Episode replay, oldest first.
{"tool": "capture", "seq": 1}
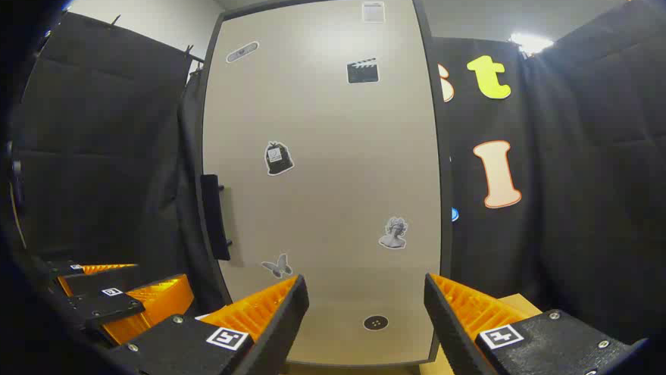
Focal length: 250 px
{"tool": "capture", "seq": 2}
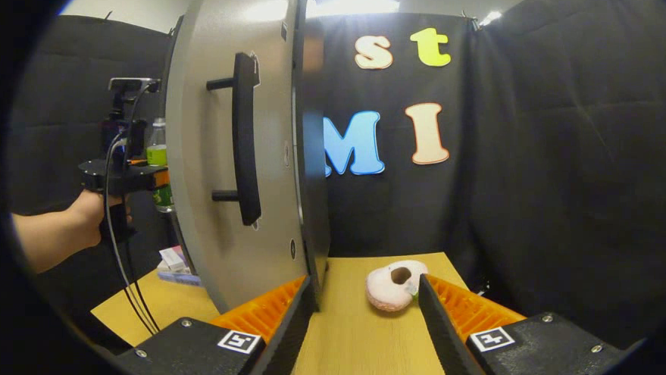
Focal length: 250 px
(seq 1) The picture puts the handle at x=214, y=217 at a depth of 333 mm.
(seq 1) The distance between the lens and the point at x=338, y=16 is 306 mm.
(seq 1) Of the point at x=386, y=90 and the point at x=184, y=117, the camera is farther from the point at x=184, y=117.
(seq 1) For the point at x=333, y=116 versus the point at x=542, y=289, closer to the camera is the point at x=333, y=116.
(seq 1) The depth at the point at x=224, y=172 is 359 mm.
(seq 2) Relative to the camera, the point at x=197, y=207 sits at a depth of 162 mm.
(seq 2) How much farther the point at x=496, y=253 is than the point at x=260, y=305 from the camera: 655 mm.
